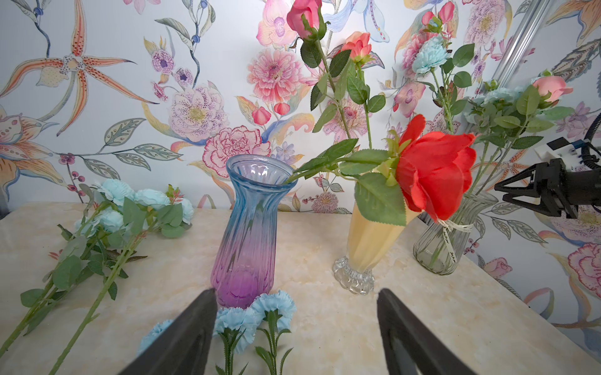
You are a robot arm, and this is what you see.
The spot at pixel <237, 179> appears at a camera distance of 25cm.
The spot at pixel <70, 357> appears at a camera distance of 24cm.
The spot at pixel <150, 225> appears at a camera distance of 39cm.
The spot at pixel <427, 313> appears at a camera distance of 43cm.
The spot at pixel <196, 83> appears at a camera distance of 43cm.
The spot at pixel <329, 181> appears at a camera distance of 64cm.
